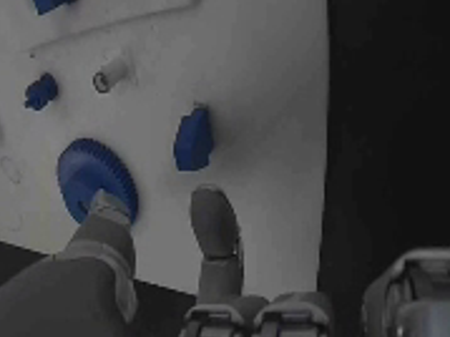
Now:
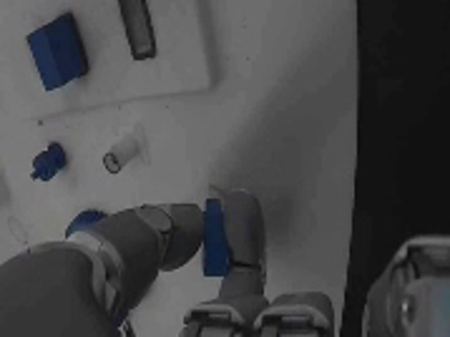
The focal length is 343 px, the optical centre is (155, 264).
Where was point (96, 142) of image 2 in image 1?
[86, 67]
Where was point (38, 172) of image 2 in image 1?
[31, 101]
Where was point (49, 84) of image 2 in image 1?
[41, 7]
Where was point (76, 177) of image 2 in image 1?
[67, 104]
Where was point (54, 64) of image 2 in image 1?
out of view
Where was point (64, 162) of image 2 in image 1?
[55, 91]
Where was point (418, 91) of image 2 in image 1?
[386, 4]
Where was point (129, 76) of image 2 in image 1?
out of view
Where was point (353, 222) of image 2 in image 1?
[329, 132]
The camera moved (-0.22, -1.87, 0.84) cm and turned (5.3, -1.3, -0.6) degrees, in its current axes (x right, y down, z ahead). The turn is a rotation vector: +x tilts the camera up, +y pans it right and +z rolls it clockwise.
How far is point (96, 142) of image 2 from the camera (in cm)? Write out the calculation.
In image 1: (86, 67)
Lens distortion: too large to triangulate
Depth by eye ≈ 17.6 cm
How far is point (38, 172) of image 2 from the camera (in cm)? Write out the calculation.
In image 1: (31, 101)
Lens distortion: too large to triangulate
Depth by eye ≈ 18.7 cm
